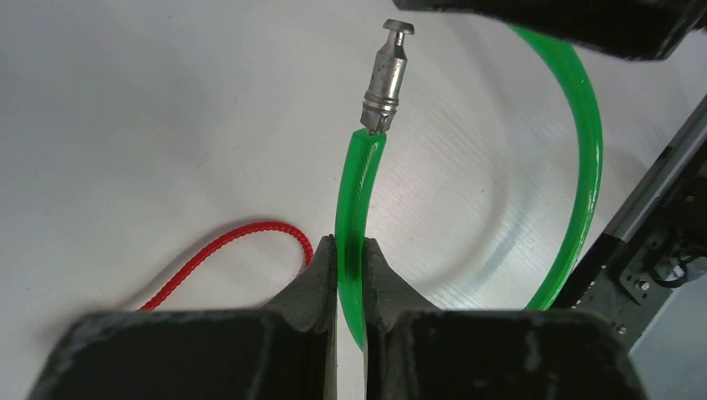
What is the true 3D distance from the spot at pixel (224, 297) to the spot at pixel (690, 57) (centimeters)?
41.4 centimeters
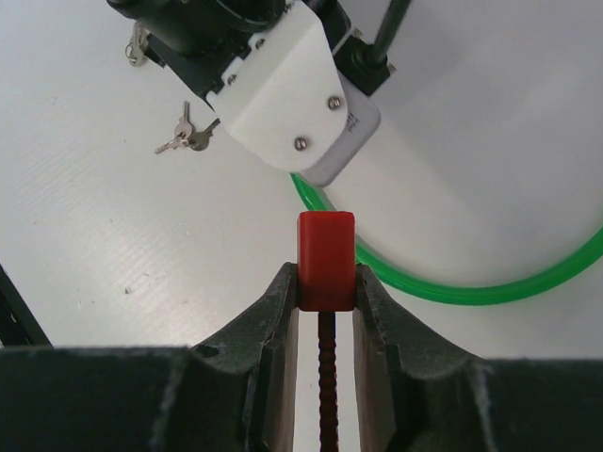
What is the true 3D distance from the spot at pixel (570, 66) to the spot at pixel (415, 50) (centimeters)?
11.4 centimeters
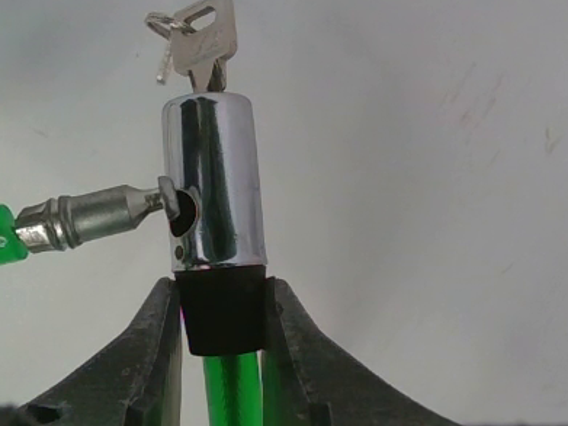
What is the true 3D distance from the spot at pixel (422, 160) to the spot at pixel (215, 179) (centimeters)?
16.4 centimeters
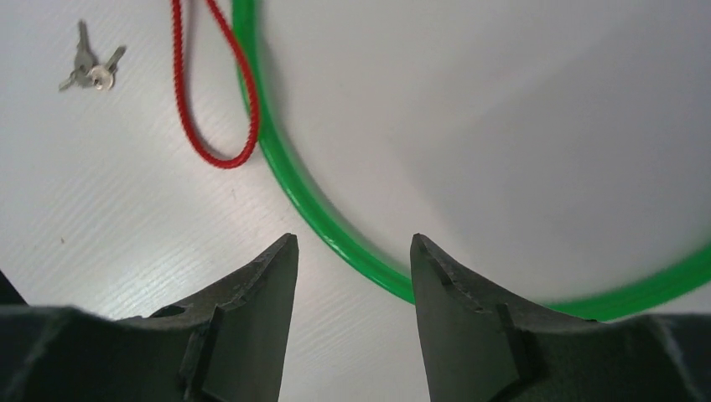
What is the true 3D distance from the spot at pixel (31, 193) to the spot at pixel (623, 280) (centimeters)?
38.9 centimeters
